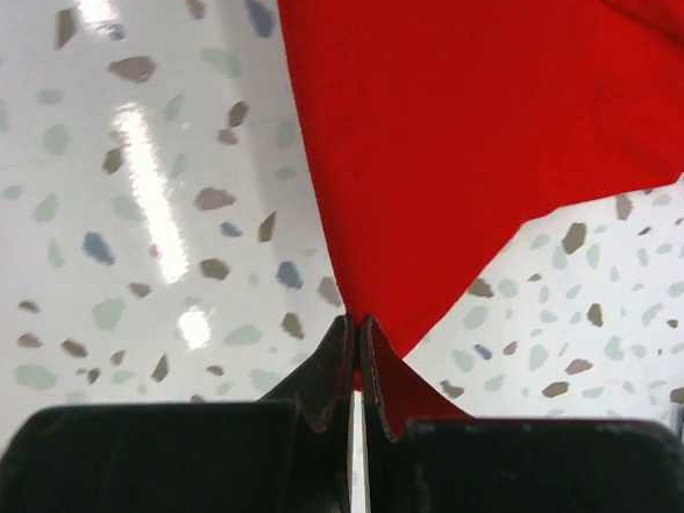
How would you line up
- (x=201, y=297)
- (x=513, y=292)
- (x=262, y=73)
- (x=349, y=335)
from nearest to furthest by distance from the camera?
(x=349, y=335) → (x=262, y=73) → (x=201, y=297) → (x=513, y=292)

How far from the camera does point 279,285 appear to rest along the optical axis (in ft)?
0.882

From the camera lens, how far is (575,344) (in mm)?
313

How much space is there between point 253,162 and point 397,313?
11.7 centimetres

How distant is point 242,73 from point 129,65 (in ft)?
0.175

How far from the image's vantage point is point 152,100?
23.4cm

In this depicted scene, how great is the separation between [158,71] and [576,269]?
0.897ft

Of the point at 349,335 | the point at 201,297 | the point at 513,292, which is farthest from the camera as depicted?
the point at 513,292

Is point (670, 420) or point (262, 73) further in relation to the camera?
point (670, 420)

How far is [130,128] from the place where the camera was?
0.772 feet

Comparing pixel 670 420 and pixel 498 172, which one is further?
pixel 670 420

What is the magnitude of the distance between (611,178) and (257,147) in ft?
0.693

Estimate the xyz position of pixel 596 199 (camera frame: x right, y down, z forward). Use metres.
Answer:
(0.159, -0.036, 0.280)

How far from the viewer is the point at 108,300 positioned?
0.256 metres

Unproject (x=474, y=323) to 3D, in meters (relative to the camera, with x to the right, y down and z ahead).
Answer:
(0.087, 0.044, 0.296)

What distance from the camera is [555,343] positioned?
31.0cm

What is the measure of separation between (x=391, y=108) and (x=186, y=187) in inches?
4.53

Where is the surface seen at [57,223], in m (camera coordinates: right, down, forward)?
(-0.147, -0.017, 0.242)

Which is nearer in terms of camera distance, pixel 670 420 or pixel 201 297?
pixel 201 297

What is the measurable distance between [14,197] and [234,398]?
0.526 feet

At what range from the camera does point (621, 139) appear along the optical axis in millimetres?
262

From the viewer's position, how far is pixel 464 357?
0.301m

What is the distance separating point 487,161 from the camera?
0.250 metres
